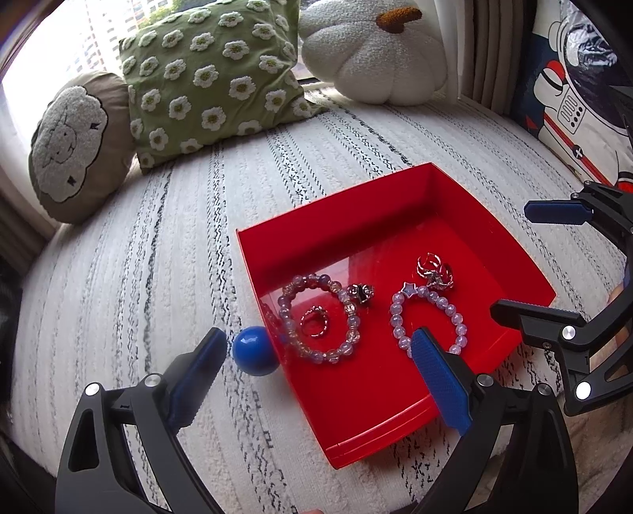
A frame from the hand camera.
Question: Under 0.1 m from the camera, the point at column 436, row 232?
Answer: no

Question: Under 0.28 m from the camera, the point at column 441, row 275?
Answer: yes

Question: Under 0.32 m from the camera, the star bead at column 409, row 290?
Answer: yes

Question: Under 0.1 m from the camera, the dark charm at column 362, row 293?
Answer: no

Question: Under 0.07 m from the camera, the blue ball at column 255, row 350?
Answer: no

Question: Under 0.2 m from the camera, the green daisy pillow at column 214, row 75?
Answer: no

